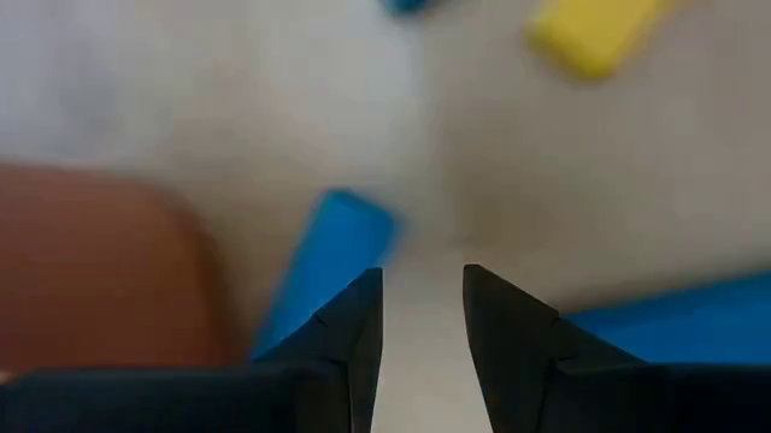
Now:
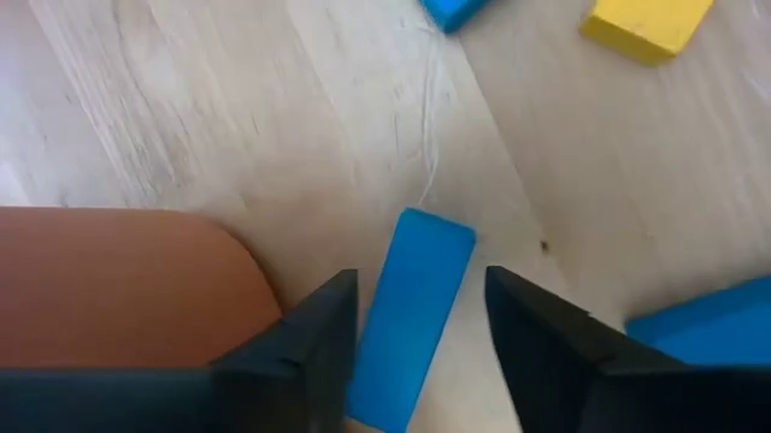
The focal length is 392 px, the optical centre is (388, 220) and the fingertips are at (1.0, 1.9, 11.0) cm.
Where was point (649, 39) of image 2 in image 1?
[586, 48]
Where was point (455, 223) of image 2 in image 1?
[381, 210]
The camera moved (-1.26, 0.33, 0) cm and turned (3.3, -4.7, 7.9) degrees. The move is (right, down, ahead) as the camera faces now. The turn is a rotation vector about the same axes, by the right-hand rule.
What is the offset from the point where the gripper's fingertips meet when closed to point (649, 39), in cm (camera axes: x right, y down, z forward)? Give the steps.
Same point in image 1: (586, 48)
Lens distortion: small
Corrected for the turn = (586, 48) rotated by (-3.3, 4.7, -7.9) degrees = (597, 40)
Parallax in x = 597 - 649 = -52 px
Pixels from centre = 597 - 388 = 209 px
Depth = (focal length · move right - pixels from centre · move ahead) / parallax = (392 · (-1.26) - 209 · 0) / (-52) = (-493.92 - 0) / (-52) = -493.92 / (-52) = 9.5 cm
Right of the camera = (x - centre x) · depth / focal length = (649 - 388) · 9.5 / 392 = 6.3 cm
Down from the camera = (y - centre y) · depth / focal length = (39 - 220) · 9.5 / 392 = -4.4 cm
From the fingertips = (right, down, depth) - fingertips = (6.3, -4.4, 9.5) - (1.0, 1.9, 11.0) = (5.3, -6.3, -1.5) cm
Between the fingers? no
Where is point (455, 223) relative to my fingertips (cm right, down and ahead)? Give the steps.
Same point in image 1: (381, 210)
Lens distortion: small
Corrected for the turn = (381, 210) rotated by (-3.3, 4.7, -7.9) degrees = (413, 231)
Parallax in x = 413 - 455 = -42 px
Pixels from centre = 413 - 388 = 25 px
Depth = (focal length · move right - pixels from centre · move ahead) / parallax = (392 · (-1.26) - 25 · 0) / (-42) = (-493.92 - 0) / (-42) = -493.92 / (-42) = 11.8 cm
Right of the camera = (x - centre x) · depth / focal length = (455 - 388) · 11.8 / 392 = 2.0 cm
Down from the camera = (y - centre y) · depth / focal length = (223 - 220) · 11.8 / 392 = 0.1 cm
From the fingertips = (right, down, depth) - fingertips = (2.0, 0.1, 11.8) - (1.0, 1.9, 11.0) = (1.0, -1.8, 0.8) cm
Between the fingers? maybe
